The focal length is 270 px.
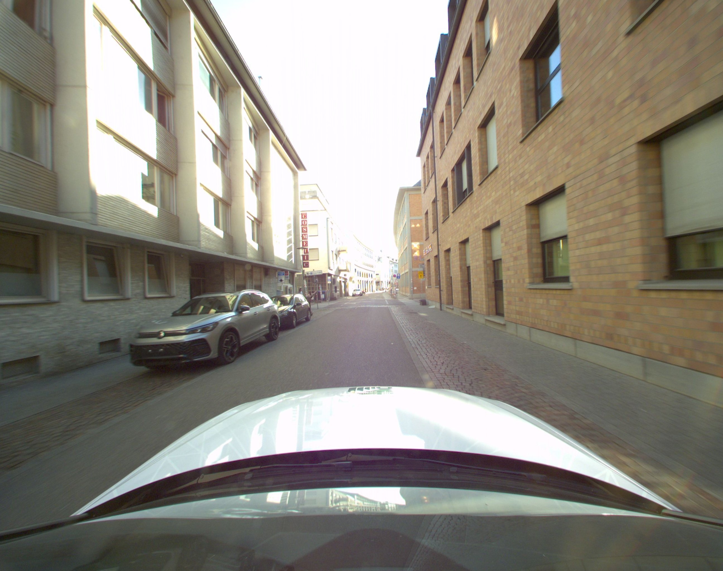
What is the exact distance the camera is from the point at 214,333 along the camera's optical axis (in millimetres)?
5580

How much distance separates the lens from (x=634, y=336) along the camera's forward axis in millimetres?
4129

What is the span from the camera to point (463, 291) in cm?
1296

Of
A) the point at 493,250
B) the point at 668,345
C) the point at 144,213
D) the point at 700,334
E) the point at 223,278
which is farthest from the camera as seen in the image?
the point at 223,278

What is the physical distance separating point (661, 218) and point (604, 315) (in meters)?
1.67

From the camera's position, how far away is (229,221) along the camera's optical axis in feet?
42.3

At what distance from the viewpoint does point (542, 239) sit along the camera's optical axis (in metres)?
6.85

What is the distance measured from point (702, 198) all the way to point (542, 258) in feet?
11.7

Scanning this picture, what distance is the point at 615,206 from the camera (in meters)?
4.38

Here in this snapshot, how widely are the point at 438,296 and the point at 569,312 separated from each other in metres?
12.5

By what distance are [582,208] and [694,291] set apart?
2.28 meters

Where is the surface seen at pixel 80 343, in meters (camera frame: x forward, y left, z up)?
(6.22, 6.57, -1.35)

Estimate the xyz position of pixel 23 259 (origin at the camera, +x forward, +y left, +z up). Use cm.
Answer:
(613, 776, 55)

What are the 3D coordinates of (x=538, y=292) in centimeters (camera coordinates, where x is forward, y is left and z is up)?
(664, -421, -21)

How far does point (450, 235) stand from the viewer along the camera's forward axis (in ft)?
47.2

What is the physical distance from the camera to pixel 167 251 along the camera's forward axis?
9.25 m

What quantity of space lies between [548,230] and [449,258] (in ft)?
30.8

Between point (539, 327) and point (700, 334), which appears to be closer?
point (700, 334)

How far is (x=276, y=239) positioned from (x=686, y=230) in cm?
1817

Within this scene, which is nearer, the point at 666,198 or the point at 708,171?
the point at 708,171

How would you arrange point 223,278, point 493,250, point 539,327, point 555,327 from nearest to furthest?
point 555,327 → point 539,327 → point 493,250 → point 223,278

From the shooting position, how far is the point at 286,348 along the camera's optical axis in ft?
23.7

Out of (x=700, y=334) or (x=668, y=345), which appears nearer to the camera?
(x=700, y=334)
